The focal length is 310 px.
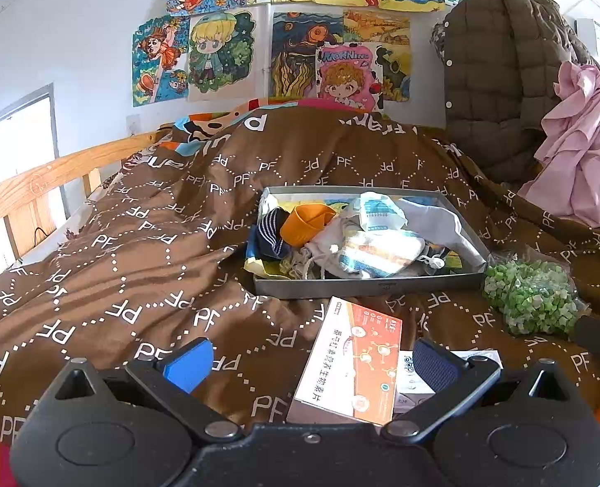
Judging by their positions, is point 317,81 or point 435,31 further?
point 317,81

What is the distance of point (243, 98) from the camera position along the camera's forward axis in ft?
3.445

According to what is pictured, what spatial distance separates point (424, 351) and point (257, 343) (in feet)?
0.717

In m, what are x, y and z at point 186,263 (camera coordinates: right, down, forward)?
(-0.135, 0.023, 0.351)

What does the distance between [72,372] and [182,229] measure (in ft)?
1.196

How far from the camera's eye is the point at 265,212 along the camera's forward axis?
521 mm

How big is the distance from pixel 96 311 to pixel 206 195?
11.69 inches

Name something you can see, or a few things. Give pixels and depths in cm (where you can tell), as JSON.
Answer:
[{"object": "brown PF-patterned bedspread", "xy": [123, 270], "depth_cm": 31.2}, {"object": "wooden rail", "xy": [40, 179]}, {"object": "orange cloth", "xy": [305, 224], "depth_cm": 39.3}, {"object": "orange-white box", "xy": [352, 363], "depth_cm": 23.9}, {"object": "striped white pouch", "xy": [381, 252], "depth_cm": 36.8}, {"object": "grey metal tray", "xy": [371, 287], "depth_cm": 38.3}]

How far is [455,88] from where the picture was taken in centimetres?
76.1

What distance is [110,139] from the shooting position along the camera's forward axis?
3.583ft

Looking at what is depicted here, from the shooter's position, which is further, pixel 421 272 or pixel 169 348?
pixel 421 272

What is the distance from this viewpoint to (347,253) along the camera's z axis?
357 millimetres

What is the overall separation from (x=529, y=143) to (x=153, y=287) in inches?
33.30

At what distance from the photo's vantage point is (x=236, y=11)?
908mm

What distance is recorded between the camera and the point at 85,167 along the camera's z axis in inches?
22.09

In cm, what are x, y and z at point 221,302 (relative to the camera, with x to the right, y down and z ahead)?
(-8.6, 6.4, 32.7)

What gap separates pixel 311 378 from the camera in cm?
22.0

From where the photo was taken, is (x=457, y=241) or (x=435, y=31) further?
(x=435, y=31)
